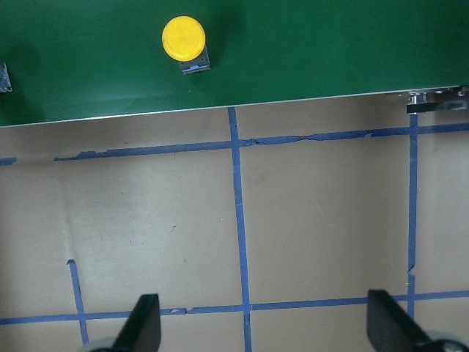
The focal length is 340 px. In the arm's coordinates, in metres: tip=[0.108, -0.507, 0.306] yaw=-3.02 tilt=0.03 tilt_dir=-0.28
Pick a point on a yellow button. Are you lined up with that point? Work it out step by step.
Yellow button: at (183, 39)
Where the gripper would land: (250, 195)
Error right in the picture ≈ -0.064 m
Error up in the picture ≈ 0.173 m
Picture right, in the arm's axes = (cos(yaw), sin(yaw)) = (cos(-3.02), sin(-3.02)) = (-0.993, -0.121)
Picture up, in the arm's axes = (-sin(yaw), cos(yaw)) = (0.121, -0.993)
Move = error right × picture right + error up × picture up = -0.064 × (-0.993, -0.121) + 0.173 × (0.121, -0.993) = (0.084, -0.164) m
Goal = tip + move = (0.108, -0.507) + (0.084, -0.164) = (0.192, -0.671) m
Length of the move = √(0.084² + (-0.164)²) = 0.184 m
Lined up (within 0.02 m)? 0.184 ≥ 0.02, so no
